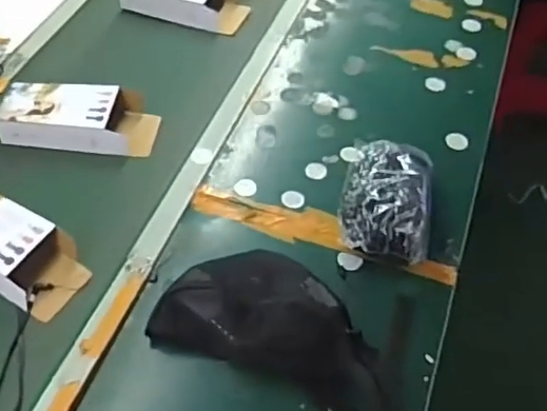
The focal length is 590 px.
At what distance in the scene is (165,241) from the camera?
33.10 inches

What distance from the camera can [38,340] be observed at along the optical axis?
0.75 metres

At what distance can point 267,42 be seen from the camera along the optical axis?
113.5cm

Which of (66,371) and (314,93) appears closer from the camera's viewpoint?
(66,371)

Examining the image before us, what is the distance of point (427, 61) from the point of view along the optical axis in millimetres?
1110

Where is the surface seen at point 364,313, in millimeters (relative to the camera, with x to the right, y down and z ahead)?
(119, 143, 779)

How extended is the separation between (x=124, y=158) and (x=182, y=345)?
0.36 m

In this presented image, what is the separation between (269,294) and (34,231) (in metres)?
0.34

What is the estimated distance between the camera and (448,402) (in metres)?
1.72

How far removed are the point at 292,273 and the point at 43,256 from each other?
35.0 centimetres

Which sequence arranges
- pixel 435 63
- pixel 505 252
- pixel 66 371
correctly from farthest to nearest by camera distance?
pixel 505 252, pixel 435 63, pixel 66 371

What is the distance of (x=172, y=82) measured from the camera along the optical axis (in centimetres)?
106.8

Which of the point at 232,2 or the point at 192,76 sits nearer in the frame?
the point at 192,76

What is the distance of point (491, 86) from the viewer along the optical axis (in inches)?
41.41

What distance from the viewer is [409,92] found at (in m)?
1.06

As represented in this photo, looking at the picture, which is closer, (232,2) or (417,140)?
(417,140)

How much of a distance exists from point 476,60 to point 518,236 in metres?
0.77

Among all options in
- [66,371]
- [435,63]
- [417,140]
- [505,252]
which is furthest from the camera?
[505,252]

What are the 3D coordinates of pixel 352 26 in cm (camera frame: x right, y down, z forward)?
(15.4, -34.9, 118.2)

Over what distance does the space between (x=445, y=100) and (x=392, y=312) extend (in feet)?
1.46

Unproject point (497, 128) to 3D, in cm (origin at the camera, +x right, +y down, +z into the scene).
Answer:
(68.4, -23.5, 185.0)

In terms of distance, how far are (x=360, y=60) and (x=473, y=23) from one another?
0.24 metres

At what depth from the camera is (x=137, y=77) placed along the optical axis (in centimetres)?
107.5
